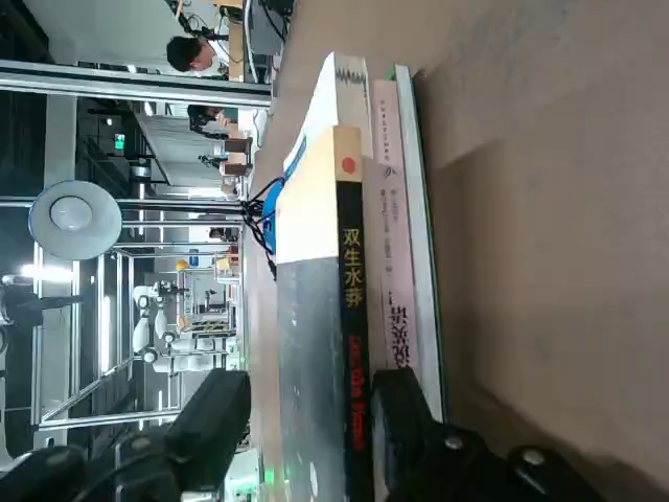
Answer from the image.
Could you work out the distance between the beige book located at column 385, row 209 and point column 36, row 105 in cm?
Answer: Somewhere around 540.9cm.
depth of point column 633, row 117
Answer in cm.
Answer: Estimated at 9.9cm.
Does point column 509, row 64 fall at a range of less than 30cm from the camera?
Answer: Yep
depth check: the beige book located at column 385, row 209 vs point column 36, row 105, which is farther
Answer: Farther: point column 36, row 105
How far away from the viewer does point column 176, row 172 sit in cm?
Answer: The camera is 553.3cm from point column 176, row 172.
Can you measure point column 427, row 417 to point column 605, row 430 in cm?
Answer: Best guess: 4.7cm.
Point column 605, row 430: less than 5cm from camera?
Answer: Nope
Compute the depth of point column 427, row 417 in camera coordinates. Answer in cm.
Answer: Looks like 11.2cm.
